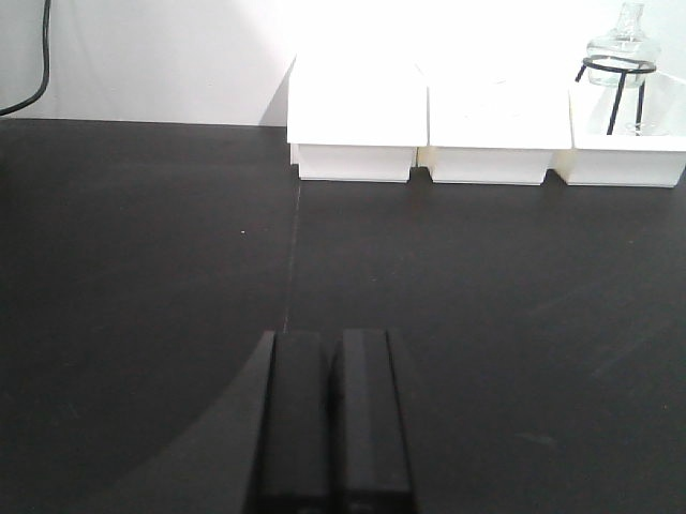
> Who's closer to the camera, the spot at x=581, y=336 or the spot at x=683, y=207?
The spot at x=581, y=336
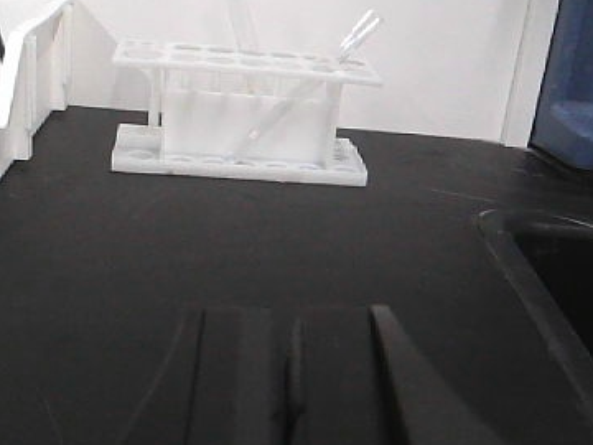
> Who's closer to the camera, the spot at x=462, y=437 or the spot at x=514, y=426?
The spot at x=462, y=437
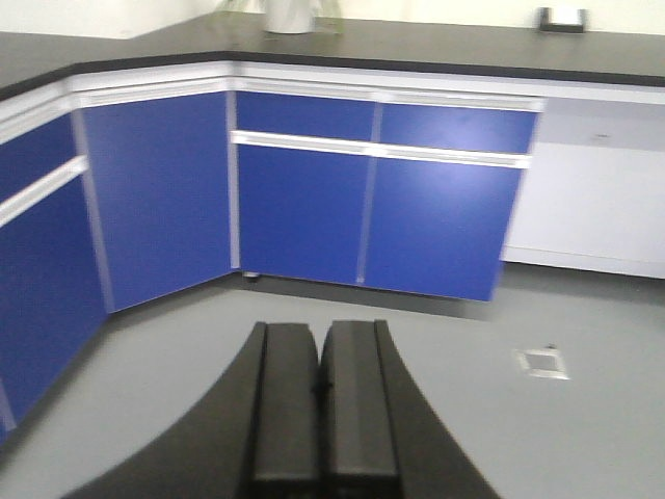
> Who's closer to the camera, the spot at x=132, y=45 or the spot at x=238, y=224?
The spot at x=132, y=45
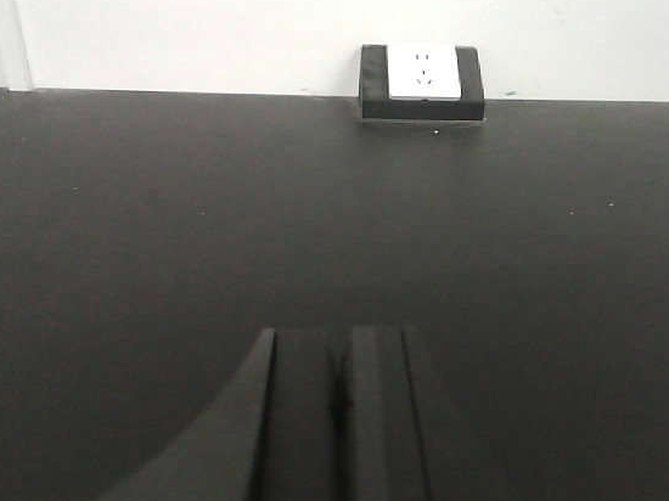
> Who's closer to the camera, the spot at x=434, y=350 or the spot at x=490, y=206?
The spot at x=434, y=350
